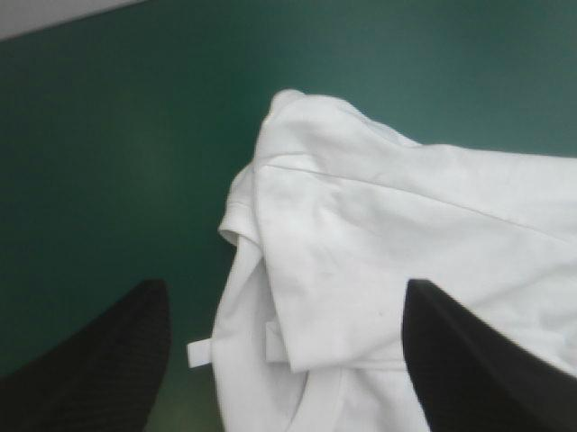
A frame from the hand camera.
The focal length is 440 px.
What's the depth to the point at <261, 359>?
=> 281 millimeters
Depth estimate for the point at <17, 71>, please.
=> 360 millimeters
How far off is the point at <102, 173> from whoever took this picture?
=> 329 millimeters
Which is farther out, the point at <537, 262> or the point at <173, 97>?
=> the point at <173, 97>
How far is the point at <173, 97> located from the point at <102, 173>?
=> 76 millimeters
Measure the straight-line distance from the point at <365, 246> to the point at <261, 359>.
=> 97 millimeters
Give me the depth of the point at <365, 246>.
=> 283 millimeters
